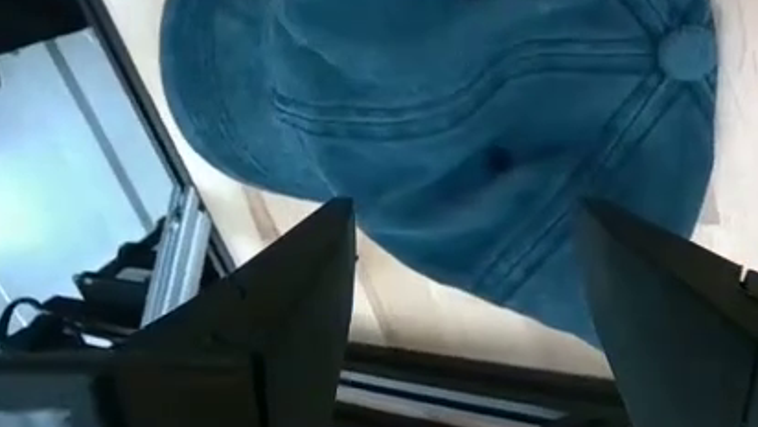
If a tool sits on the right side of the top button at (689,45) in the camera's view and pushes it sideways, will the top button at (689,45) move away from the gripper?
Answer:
no
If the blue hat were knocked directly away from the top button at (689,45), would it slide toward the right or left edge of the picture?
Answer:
left
